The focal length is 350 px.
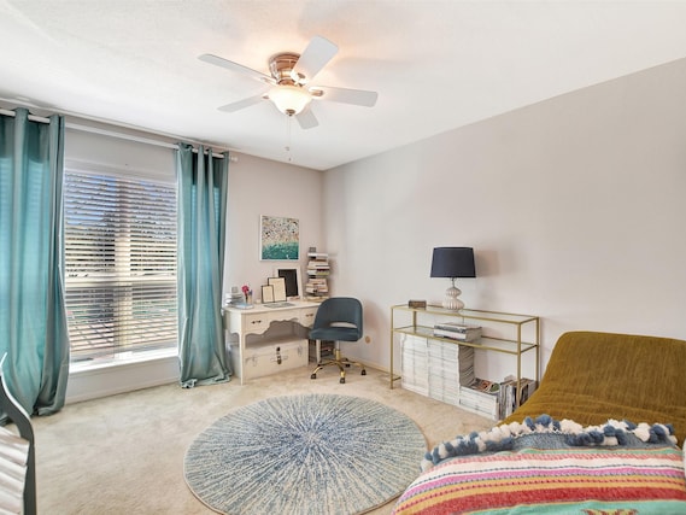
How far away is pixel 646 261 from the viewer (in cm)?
218

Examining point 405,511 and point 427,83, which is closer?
point 405,511

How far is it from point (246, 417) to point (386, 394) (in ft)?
4.11

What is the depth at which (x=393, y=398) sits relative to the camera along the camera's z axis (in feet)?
10.5

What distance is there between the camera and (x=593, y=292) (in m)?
2.41

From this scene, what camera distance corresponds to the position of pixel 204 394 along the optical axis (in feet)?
11.1

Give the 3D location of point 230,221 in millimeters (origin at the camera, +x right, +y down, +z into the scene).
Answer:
(-1275, -414, 4110)

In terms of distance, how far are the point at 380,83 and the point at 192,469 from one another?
2.74 metres

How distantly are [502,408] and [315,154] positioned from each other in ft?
10.4

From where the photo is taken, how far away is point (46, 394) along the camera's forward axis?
2.99 m

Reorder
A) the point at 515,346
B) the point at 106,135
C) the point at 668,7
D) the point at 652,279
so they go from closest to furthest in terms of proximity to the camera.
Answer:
the point at 668,7 → the point at 652,279 → the point at 515,346 → the point at 106,135

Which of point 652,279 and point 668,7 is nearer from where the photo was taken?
point 668,7

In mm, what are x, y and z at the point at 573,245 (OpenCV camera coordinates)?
(1677, -88, 2508)

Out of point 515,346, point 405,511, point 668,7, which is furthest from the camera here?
point 515,346

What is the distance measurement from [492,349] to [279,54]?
2.50m

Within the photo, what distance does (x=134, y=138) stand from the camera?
3.42 meters

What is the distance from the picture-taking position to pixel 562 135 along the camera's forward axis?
257 centimetres

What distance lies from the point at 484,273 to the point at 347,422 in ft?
5.52

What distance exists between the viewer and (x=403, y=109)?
2.84 metres

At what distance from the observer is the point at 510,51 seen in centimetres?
202

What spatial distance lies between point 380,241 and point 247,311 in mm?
1630

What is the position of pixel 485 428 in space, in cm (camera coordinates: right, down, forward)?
(105, 126, 257)

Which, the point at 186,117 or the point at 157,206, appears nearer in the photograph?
the point at 186,117
